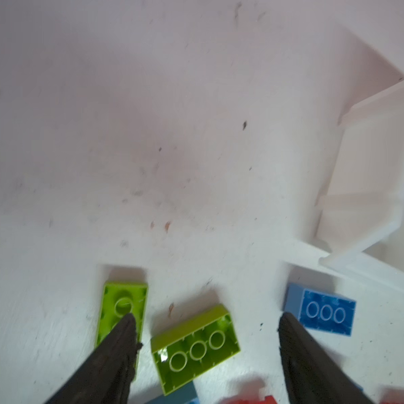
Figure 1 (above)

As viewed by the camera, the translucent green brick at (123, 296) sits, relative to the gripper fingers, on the left.
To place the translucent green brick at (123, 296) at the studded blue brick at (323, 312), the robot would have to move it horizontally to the right in the image.
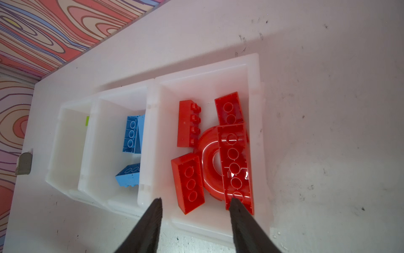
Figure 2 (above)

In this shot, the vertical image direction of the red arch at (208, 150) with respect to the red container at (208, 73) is down.
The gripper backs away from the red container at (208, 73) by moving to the left.
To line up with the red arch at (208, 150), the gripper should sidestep right.
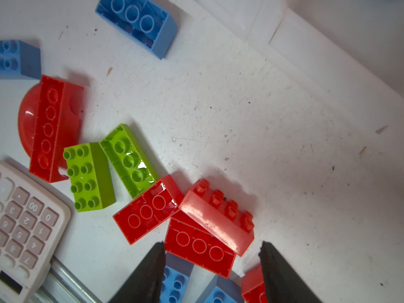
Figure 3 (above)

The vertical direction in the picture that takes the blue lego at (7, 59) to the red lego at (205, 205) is down.
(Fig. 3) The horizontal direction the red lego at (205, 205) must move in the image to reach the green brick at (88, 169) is left.
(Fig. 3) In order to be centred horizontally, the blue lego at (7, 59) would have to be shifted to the right.
